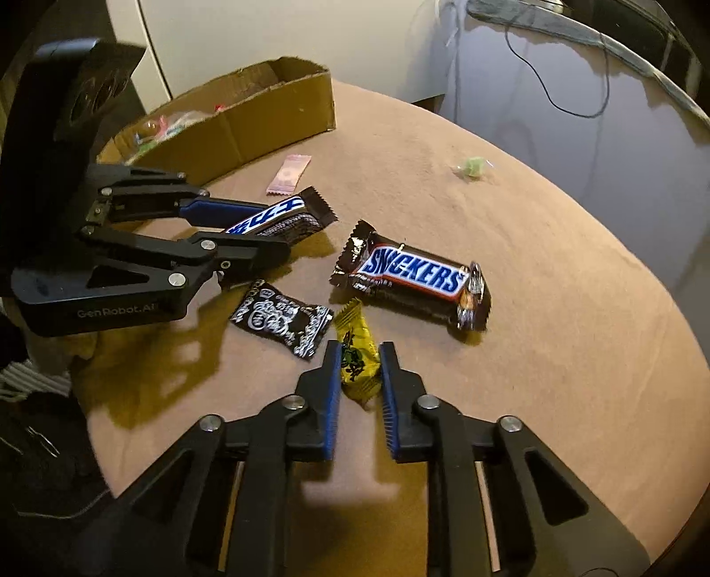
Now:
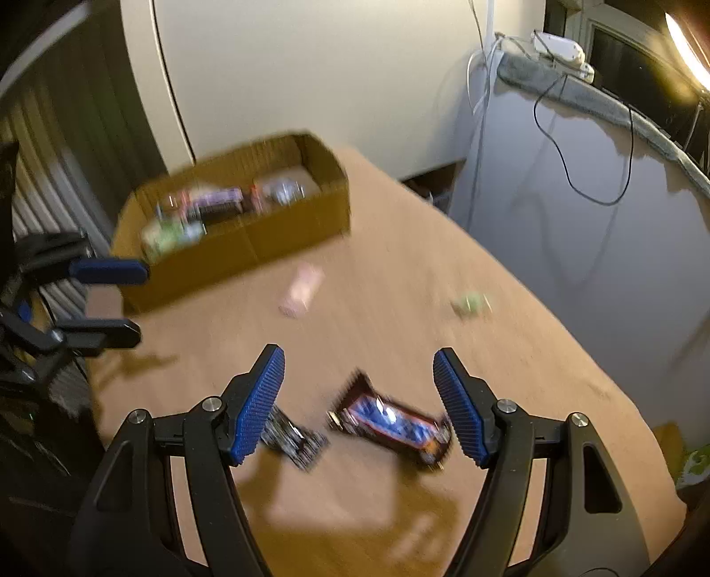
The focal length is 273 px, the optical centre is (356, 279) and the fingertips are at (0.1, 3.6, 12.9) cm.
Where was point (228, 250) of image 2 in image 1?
[209, 145]
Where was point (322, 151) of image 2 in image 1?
[299, 63]
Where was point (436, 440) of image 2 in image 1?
[469, 290]
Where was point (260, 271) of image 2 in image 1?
[244, 168]
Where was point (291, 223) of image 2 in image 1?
[274, 112]
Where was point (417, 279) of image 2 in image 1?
[412, 153]
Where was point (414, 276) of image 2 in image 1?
[408, 151]
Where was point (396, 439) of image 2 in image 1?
[422, 288]
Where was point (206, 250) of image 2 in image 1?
[185, 142]
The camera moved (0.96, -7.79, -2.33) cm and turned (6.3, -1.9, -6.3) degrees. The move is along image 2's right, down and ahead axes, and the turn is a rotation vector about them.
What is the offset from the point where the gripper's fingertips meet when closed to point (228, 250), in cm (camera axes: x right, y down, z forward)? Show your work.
In image 1: (209, 145)
Lens distortion: too large to triangulate
Depth by eye ~ 22.4 cm
Right of the camera ~ -11.4 cm
Down from the camera ~ -2.6 cm
Offset = (right, down, depth) - fingertips = (-11.4, -2.6, 22.4) - (0.1, 3.6, 12.9) = (-11.5, -6.2, 9.5) cm
Would closing now pinch that exact spot? no
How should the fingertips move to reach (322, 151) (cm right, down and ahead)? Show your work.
In image 1: (299, 63)
Lens distortion: too large to triangulate
Depth by eye ~ 29.0 cm
Right of the camera ~ -3.9 cm
Down from the camera ~ -14.8 cm
Offset = (right, down, depth) - fingertips = (-3.9, -14.8, 29.0) - (0.1, 3.6, 12.9) = (-4.0, -18.4, 16.1) cm
Would closing now pinch that exact spot? no
